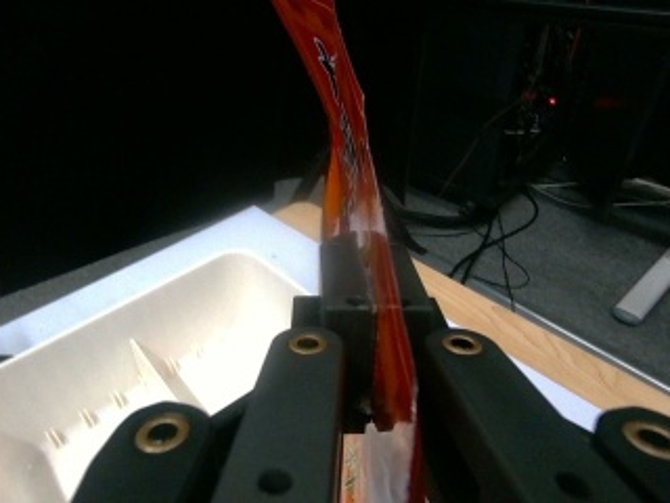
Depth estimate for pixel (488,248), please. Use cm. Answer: approximately 166 centimetres
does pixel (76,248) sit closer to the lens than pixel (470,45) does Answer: yes
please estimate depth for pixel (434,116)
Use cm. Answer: approximately 164 centimetres
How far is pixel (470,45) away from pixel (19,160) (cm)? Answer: approximately 130 centimetres
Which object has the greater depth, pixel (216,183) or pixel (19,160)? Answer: pixel (216,183)
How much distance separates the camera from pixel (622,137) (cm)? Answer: approximately 147 centimetres
